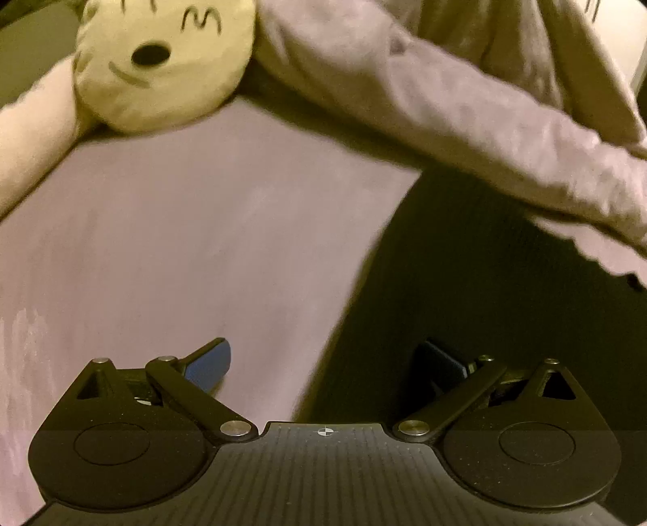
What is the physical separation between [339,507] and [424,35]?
669 mm

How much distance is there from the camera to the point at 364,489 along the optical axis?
1.76 inches

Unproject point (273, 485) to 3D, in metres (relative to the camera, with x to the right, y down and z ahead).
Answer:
(-0.009, 0.040, 0.045)

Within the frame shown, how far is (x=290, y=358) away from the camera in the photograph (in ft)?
0.61

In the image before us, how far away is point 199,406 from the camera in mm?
71

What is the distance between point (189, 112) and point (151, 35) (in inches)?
4.86

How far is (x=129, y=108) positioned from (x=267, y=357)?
1.128 ft

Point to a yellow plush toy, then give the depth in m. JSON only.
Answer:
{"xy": [162, 65], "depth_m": 0.270}

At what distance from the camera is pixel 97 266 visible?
0.20 m

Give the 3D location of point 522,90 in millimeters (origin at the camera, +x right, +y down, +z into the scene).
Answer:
(363, -325, 393)

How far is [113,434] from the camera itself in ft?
0.16

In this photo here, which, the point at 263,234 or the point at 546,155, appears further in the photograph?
the point at 546,155

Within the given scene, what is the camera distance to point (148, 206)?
24.6 centimetres

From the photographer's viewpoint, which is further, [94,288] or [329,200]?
[329,200]

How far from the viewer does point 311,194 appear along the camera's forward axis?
0.28m

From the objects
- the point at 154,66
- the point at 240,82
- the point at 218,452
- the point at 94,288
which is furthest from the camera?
the point at 240,82

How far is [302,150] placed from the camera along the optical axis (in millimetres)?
321

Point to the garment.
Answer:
(485, 316)

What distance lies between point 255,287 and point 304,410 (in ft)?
0.30
